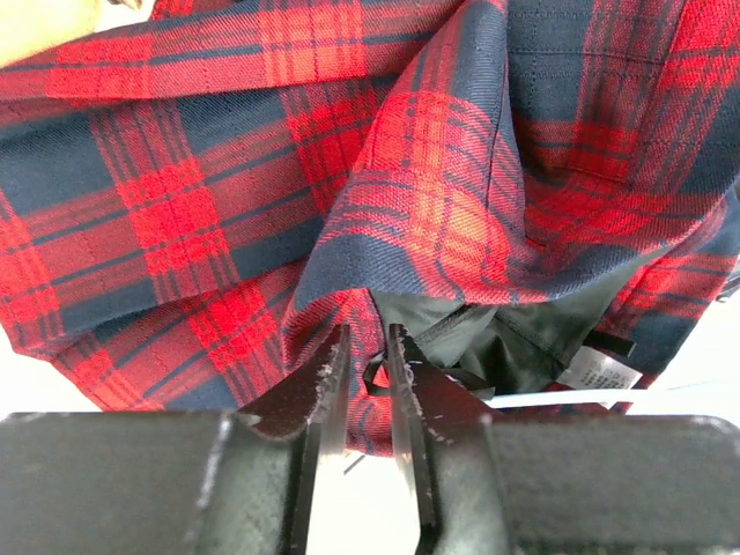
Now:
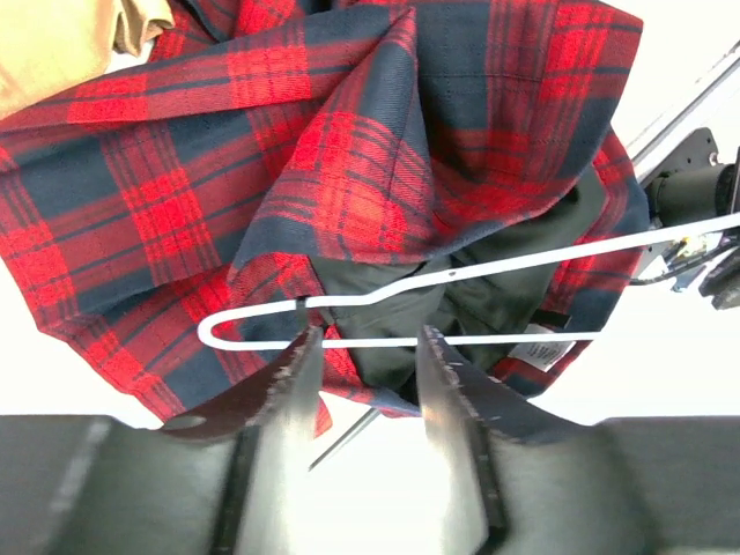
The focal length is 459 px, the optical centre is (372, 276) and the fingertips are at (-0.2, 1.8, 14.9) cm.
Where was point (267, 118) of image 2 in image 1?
[305, 100]
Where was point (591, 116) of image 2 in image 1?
[735, 112]
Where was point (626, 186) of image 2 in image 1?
[726, 201]
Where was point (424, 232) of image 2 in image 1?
[526, 256]
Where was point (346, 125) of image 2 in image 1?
[437, 109]
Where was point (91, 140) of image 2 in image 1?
[79, 118]
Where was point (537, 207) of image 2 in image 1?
[671, 232]
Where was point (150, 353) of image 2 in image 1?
[150, 378]
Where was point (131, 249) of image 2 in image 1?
[128, 256]
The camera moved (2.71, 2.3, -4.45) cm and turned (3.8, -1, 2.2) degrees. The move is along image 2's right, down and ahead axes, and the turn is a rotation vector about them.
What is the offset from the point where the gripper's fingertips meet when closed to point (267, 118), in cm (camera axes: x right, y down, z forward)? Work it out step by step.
Match in image 1: (305, 100)
Lens distortion: small
Without the rotation = (305, 100) rotated by (-3.8, 1, -2.2) degrees = (309, 137)
Shift in x = 309 - 267 = 42 px
Pixels from centre = 309 - 372 = -63 px
Depth = (focal length · move right - pixels from centre · move ahead) / shift = (459 · 2.71 - (-63) · (-4.45)) / 42 = (1243.89 - 280.35) / 42 = 963.54 / 42 = 22.9 cm
Right of the camera = (x - centre x) · depth / focal length = (267 - 372) · 22.9 / 459 = -5.2 cm
Down from the camera = (y - centre y) · depth / focal length = (118 - 276) · 22.9 / 459 = -7.9 cm
From the fingertips = (right, down, depth) - fingertips = (-5.2, -7.9, 22.9) - (-0.2, 1.8, 14.9) = (-5.0, -9.7, 8.0) cm
Between the fingers? no
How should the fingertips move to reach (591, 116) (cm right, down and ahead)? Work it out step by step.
Match in image 1: (735, 112)
Lens distortion: small
Without the rotation = (735, 112) rotated by (-3.8, 1, -2.2) degrees = (734, 130)
Shift in x = 734 - 591 = 143 px
Pixels from centre = 734 - 372 = 362 px
Depth = (focal length · move right - pixels from centre · move ahead) / shift = (459 · 2.71 - 362 · (-4.45)) / 143 = (1243.89 - (-1610.9)) / 143 = 2854.79 / 143 = 20.0 cm
Right of the camera = (x - centre x) · depth / focal length = (591 - 372) · 20.0 / 459 = 9.5 cm
Down from the camera = (y - centre y) · depth / focal length = (116 - 276) · 20.0 / 459 = -7.0 cm
From the fingertips = (right, down, depth) - fingertips = (9.5, -7.0, 20.0) - (-0.2, 1.8, 14.9) = (9.7, -8.8, 5.1) cm
Between the fingers? no
